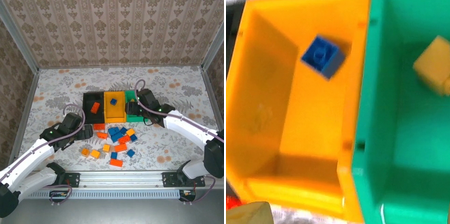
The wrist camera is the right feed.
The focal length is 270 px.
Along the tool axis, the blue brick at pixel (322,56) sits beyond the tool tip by 19.8 centimeters.
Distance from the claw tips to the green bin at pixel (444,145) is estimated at 15.0 centimeters.
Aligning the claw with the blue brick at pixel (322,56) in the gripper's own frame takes 3.4 centimeters to the left and 0.8 centimeters up.
